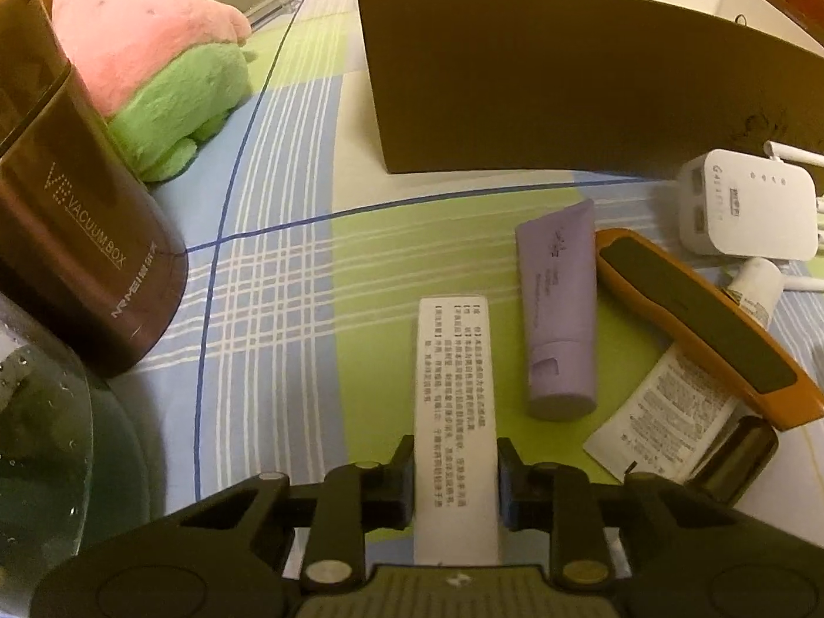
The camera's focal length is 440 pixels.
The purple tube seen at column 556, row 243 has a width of 1.2 inches.
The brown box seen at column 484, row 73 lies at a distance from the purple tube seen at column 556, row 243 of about 3.6 inches.
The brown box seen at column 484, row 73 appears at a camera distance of 7.4 inches.
